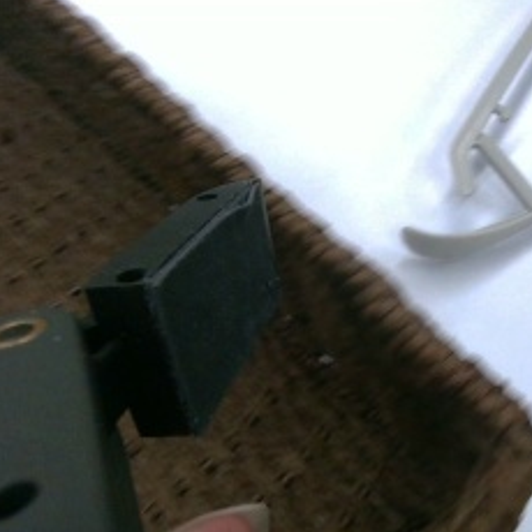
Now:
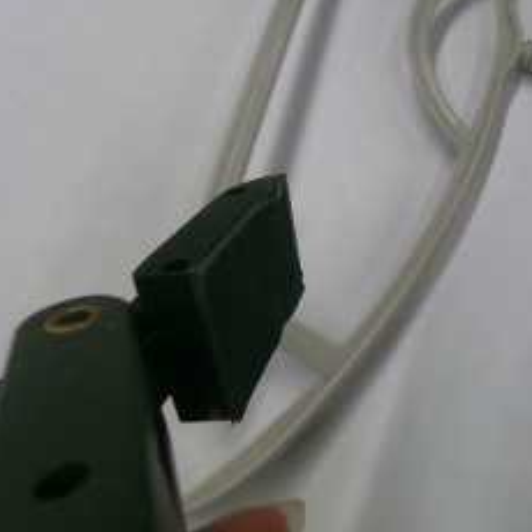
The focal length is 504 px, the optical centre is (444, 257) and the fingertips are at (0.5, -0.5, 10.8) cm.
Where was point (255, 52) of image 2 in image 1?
[513, 36]
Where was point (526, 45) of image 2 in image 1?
out of view
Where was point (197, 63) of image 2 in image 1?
[475, 34]
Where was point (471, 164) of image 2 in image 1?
out of view
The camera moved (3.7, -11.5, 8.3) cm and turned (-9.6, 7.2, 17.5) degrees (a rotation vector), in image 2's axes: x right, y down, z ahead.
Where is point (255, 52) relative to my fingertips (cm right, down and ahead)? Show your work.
Match in image 1: (513, 36)
Lens distortion: small
With the camera's turn undone = (513, 36) rotated by (9.6, -7.2, -17.5) degrees = (364, -74)
Disparity in y = -74 - 52 = -126 px
Pixels from centre = -74 - 257 = -331 px
Depth = (focal length * move down - pixels from centre * move ahead) / disparity = (504 * (-11.5) - (-331) * 8.3) / (-126) = (-5796 - (-2747.3)) / (-126) = -3048.7 / (-126) = 24.2 cm
Right of the camera = (x - centre x) * depth / focal length = (255 - 444) * 24.2 / 504 = -9.1 cm
Down from the camera = (y - centre y) * depth / focal length = (52 - 257) * 24.2 / 504 = -9.8 cm
From the fingertips = (right, down, depth) - fingertips = (-9.1, -9.8, 24.2) - (0.5, -0.5, 10.8) = (-9.6, -9.3, 13.4) cm
Between the fingers? no
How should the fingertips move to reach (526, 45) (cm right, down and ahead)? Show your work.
Match in image 1: out of view, so can't triangulate
Depth by eye ≈ 24.4 cm
Right of the camera = (x - centre x) * depth / focal length = (526 - 444) * 24.4 / 504 = 4.0 cm
Down from the camera = (y - centre y) * depth / focal length = (45 - 257) * 24.4 / 504 = -10.3 cm
From the fingertips = (right, down, depth) - fingertips = (4.0, -10.3, 24.4) - (0.5, -0.5, 10.8) = (3.5, -9.8, 13.6) cm
Between the fingers? no
